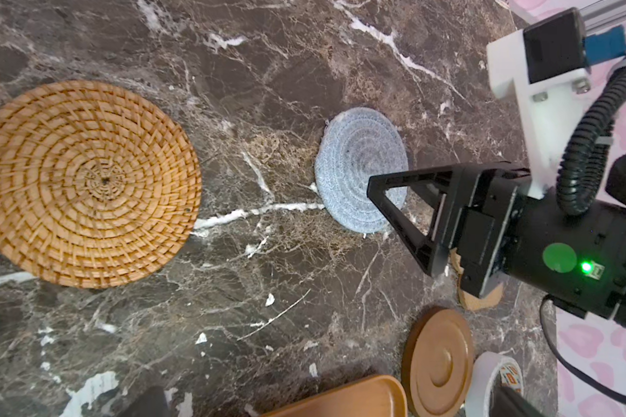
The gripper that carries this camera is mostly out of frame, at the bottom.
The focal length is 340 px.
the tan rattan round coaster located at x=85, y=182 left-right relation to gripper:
Left
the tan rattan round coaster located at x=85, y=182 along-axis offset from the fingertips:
11.2 centimeters
